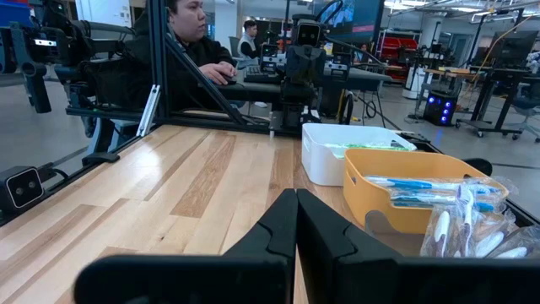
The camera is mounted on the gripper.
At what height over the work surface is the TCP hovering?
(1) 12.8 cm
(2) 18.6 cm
2
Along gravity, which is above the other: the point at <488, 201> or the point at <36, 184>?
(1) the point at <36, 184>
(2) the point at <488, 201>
2
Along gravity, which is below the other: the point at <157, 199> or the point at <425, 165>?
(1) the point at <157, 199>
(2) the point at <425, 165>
1
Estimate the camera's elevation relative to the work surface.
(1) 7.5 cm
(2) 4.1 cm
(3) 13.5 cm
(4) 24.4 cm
4
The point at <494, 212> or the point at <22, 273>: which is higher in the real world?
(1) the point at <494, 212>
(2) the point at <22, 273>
1
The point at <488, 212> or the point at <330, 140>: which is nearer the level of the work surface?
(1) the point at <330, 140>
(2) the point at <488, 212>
1
